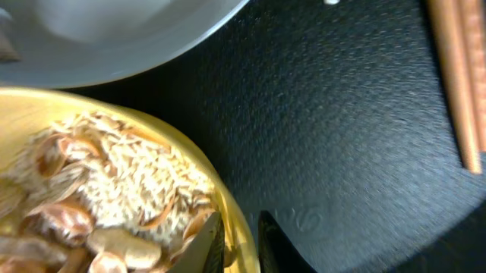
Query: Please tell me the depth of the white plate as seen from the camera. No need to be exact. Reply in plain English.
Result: 9 cm, roughly.
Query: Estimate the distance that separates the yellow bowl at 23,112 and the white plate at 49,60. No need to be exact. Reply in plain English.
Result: Around 2 cm.
